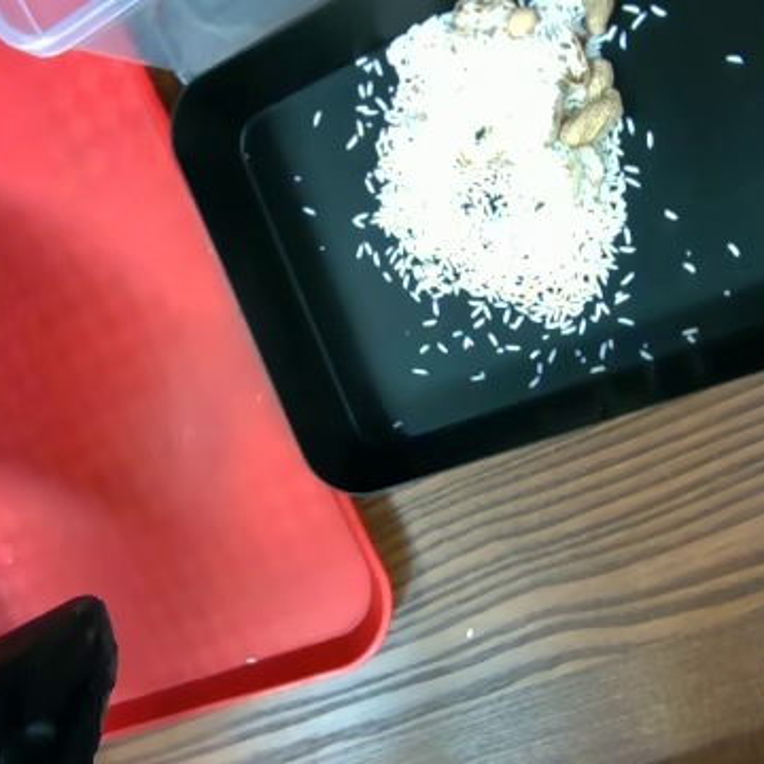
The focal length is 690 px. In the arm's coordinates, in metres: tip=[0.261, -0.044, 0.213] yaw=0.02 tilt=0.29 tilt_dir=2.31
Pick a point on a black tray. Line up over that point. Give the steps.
Black tray: pixel (748, 181)
Going straight down, the gripper lands at: (543, 357)
Gap right in the image ~ 0.079 m
Gap up in the image ~ 0.075 m
Image right, in the arm's axes = (cos(yaw), sin(yaw)) = (cos(0.02), sin(0.02)) = (1.000, 0.020)
Image up, in the arm's axes = (-sin(yaw), cos(yaw)) = (-0.020, 1.000)
Move = gap right * image right + gap up * image up = 0.079 * (1.000, 0.020) + 0.075 * (-0.020, 1.000) = (0.077, 0.077) m
Goal = tip + move = (0.261, -0.044) + (0.077, 0.077) = (0.338, 0.033) m
Length of the move = sqrt(0.077**2 + 0.077**2) = 0.109 m
Already lined up (within 0.02 m)? 0.109 >= 0.02, so no
